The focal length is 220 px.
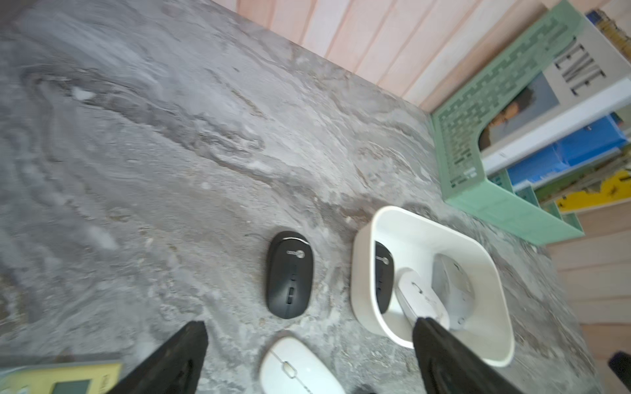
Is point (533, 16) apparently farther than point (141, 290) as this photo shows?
Yes

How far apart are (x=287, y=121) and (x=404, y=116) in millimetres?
317

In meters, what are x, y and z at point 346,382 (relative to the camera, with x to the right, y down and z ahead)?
(0.043, 0.199, 0.260)

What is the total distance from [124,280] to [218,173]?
0.148 m

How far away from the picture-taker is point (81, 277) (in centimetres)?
20.6

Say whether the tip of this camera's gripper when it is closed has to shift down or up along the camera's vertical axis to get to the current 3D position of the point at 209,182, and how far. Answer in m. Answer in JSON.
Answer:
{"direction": "up", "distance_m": 0.074}

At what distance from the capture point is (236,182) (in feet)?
0.995

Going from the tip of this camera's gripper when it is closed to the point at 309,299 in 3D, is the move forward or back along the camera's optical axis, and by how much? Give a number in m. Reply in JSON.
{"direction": "forward", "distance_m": 0.167}

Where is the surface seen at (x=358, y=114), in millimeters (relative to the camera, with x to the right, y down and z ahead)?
(103, -172, 468)

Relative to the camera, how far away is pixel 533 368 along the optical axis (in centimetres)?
38.8

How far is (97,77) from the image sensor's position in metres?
0.284

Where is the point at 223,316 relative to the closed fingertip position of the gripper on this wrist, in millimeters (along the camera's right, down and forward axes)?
(-93, 65, 143)

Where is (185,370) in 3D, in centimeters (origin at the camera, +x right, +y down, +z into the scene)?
(-4.6, 5.9, 8.2)

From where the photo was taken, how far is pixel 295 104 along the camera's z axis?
40.7 centimetres

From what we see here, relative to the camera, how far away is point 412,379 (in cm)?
29.3

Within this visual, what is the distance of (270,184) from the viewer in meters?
0.323

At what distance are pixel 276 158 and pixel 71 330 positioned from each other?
274 millimetres

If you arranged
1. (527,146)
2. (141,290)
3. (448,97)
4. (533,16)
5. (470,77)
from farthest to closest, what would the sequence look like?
(448,97) > (470,77) > (533,16) > (527,146) > (141,290)

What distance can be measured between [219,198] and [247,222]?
46 mm

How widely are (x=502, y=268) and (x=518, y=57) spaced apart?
38.8 cm

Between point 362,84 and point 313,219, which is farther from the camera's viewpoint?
point 362,84

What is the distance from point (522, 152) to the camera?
400 mm

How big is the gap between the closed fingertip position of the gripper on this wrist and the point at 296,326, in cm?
19.1

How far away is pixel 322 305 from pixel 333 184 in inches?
6.87

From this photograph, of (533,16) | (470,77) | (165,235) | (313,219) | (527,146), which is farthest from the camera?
(470,77)

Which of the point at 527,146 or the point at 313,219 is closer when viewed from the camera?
the point at 313,219

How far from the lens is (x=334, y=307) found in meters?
0.290
